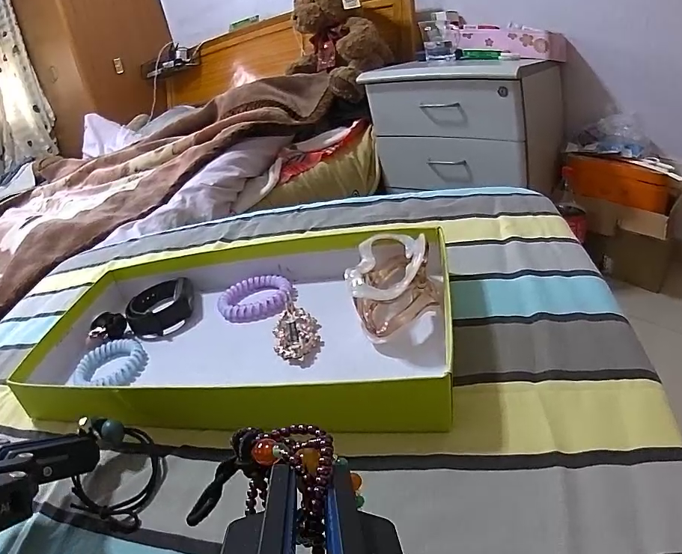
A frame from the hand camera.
### I need to know: is point 574,370 nearer the camera than point 430,87 is?
yes

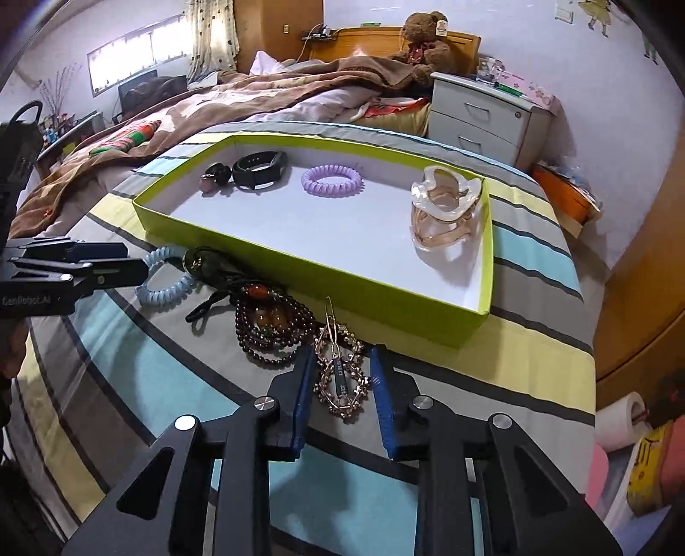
### I need to know: is point 186,149 nearer the camera than point 409,253 is?
no

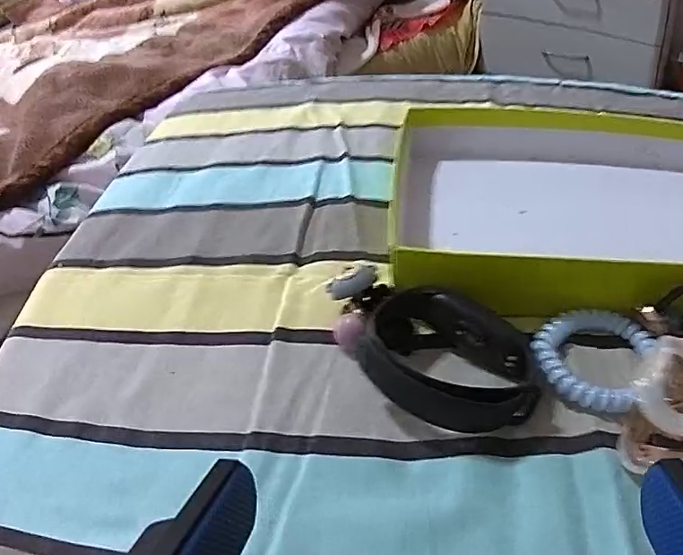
### I need to know: is point 447,237 nearer the camera than point 520,385 is?
no

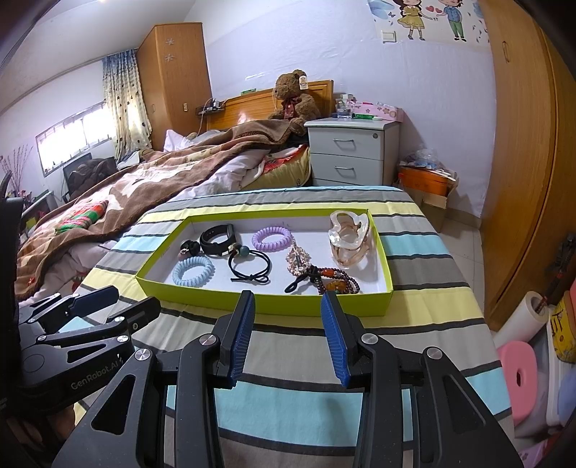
### I need to know: is point 255,380 nearer the camera than point 436,251 is?
yes

